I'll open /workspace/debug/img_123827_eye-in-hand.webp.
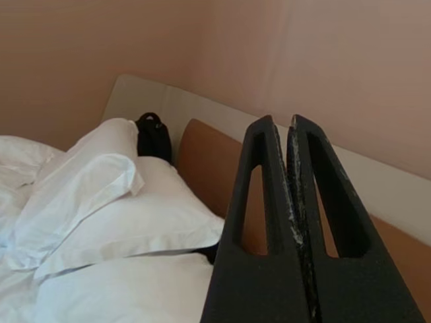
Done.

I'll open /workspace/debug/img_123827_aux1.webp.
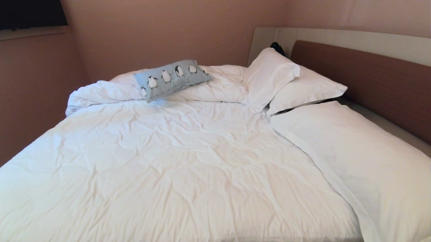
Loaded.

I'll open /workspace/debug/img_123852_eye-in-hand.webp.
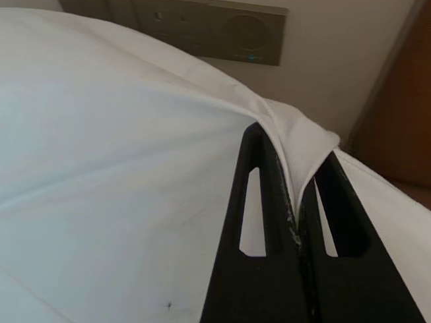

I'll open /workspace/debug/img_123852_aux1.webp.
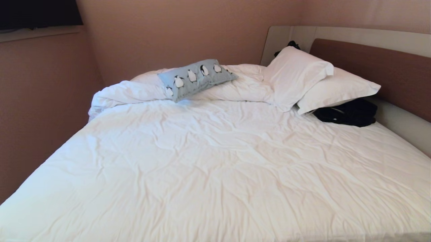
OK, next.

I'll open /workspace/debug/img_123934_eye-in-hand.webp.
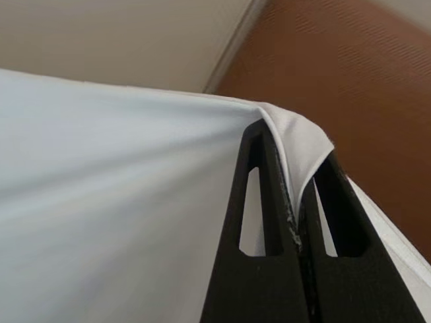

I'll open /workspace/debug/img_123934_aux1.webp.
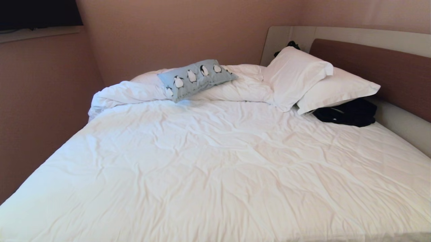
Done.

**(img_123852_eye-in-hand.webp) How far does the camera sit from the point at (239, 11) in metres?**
0.47m

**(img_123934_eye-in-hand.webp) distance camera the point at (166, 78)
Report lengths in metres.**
0.41m

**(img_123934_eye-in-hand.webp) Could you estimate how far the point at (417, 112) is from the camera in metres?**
0.40m

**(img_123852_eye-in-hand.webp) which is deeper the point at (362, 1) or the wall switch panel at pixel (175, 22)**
the wall switch panel at pixel (175, 22)

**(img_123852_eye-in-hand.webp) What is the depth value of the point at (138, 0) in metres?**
0.49m

